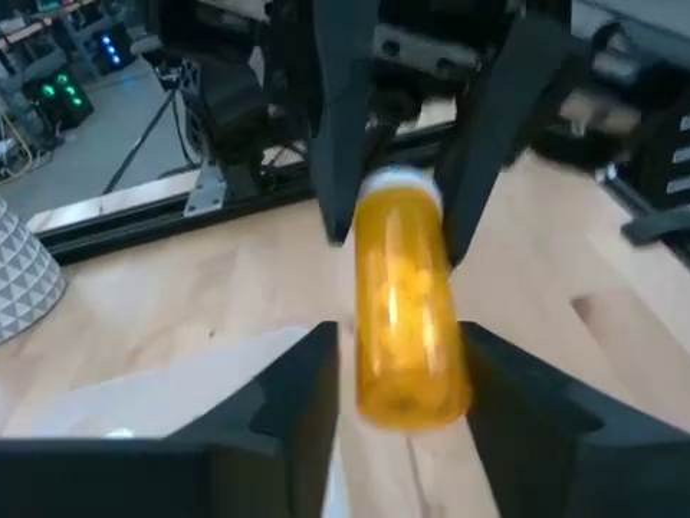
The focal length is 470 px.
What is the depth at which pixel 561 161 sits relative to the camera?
0.191m

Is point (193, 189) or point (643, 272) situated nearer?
point (643, 272)

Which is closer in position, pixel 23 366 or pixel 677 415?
pixel 677 415

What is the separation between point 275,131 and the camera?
55.9cm

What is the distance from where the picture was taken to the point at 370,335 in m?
0.093

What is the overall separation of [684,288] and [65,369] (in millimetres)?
521

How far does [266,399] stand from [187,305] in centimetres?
41.7

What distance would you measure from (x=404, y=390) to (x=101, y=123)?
16.055 ft

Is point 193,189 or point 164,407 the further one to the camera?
point 193,189

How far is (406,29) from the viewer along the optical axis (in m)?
0.153

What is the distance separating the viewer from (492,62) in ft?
0.444

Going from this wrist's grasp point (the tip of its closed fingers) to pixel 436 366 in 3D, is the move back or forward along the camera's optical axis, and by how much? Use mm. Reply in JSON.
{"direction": "back", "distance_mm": 23}

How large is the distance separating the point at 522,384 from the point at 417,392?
0.020 meters

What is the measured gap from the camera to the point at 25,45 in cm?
439.8

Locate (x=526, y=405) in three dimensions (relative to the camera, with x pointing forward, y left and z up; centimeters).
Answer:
(7.0, -2.8, -2.2)

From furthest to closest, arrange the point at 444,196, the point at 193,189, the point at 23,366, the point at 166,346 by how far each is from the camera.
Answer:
the point at 193,189 > the point at 23,366 > the point at 166,346 > the point at 444,196

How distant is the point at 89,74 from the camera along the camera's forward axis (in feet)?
17.352

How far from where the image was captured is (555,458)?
6.2cm

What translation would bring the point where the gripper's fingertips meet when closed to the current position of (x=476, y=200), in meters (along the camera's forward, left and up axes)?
(0.013, -0.022, 0.035)

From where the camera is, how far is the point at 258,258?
1.614 feet

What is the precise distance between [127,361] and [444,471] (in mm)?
296

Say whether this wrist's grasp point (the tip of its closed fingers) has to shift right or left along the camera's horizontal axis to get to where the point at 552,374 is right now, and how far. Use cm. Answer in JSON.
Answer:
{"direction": "right", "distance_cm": 2.1}

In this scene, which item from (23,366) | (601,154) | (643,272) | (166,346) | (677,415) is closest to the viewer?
(601,154)

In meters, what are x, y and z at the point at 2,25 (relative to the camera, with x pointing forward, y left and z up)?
(4.260, 3.095, 2.109)

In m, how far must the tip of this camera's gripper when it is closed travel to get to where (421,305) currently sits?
0.019

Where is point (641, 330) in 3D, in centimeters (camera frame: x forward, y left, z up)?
(30.8, -20.2, -4.8)
